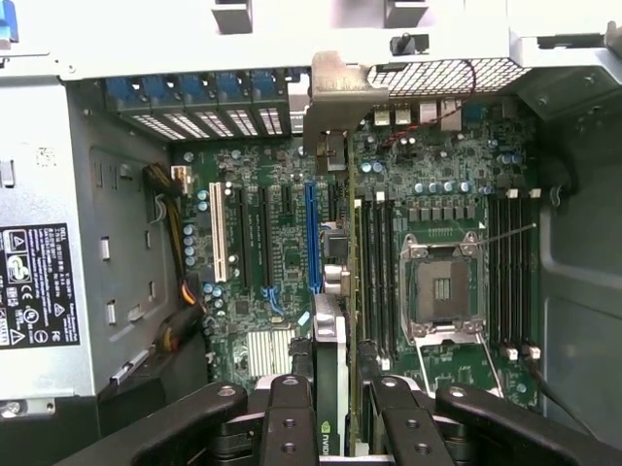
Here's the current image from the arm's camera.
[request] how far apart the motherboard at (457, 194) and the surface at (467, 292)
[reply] Approx. 9 centimetres.
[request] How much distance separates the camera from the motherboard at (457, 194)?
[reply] Approx. 34 centimetres.
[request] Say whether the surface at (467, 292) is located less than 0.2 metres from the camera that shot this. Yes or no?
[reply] No.
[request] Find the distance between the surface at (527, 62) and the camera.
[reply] Approx. 21 centimetres.
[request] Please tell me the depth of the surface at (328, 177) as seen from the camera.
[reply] Approx. 34 centimetres.
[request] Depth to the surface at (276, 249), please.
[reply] Approx. 34 centimetres.
